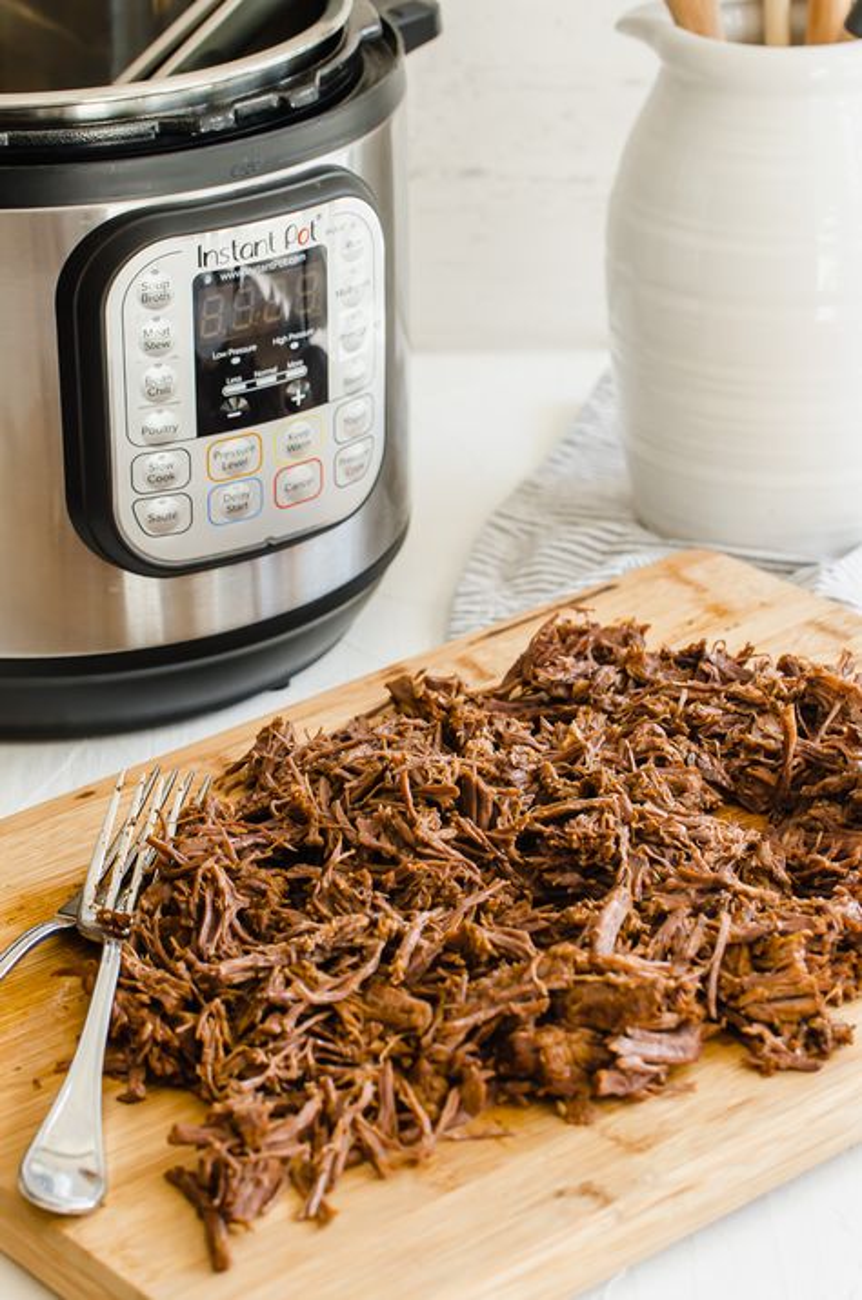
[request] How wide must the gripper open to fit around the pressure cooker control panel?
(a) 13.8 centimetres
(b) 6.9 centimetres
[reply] (a) 13.8 centimetres
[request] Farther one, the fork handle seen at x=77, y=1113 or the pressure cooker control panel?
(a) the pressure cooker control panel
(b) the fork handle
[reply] (a) the pressure cooker control panel
